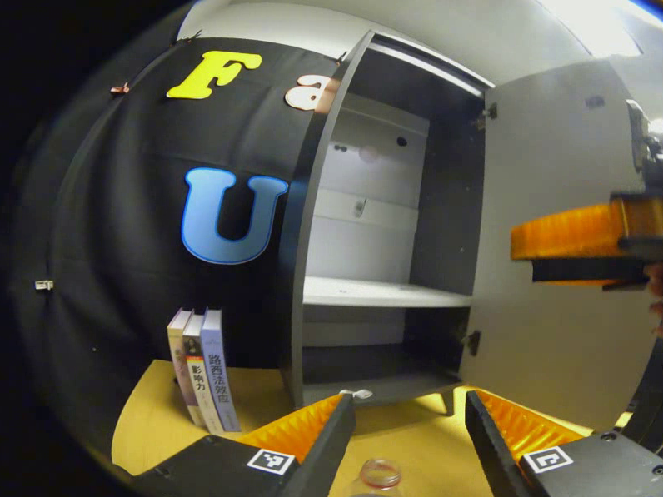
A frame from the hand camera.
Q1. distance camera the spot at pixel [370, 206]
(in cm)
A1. 71.2 centimeters.

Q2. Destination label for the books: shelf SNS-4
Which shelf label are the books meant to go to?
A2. Shelf SNS-4

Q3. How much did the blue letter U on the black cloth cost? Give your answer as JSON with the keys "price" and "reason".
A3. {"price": null, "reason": "The photo doesn't show what the letter cost, so I can't tell."}

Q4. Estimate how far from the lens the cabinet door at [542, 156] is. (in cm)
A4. 34.6 centimeters.

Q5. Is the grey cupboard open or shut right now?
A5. It's open

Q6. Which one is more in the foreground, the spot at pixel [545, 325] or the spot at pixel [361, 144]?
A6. The spot at pixel [545, 325].

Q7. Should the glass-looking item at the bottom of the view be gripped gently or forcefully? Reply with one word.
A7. Gently

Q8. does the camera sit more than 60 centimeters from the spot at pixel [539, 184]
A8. Nope.

